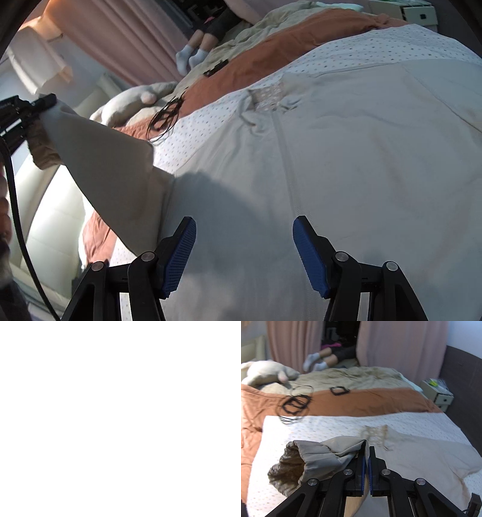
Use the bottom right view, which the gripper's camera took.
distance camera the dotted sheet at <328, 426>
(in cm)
Its depth is about 56.7 centimeters.
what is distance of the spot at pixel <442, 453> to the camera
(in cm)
I'd estimate 47.2 centimeters.
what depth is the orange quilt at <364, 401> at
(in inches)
It's 26.3 inches away.
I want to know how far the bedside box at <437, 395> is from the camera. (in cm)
Roughly 123.9 centimeters.
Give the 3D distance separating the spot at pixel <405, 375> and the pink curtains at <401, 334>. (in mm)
It comes to 602 millimeters.
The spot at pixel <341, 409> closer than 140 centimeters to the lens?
yes
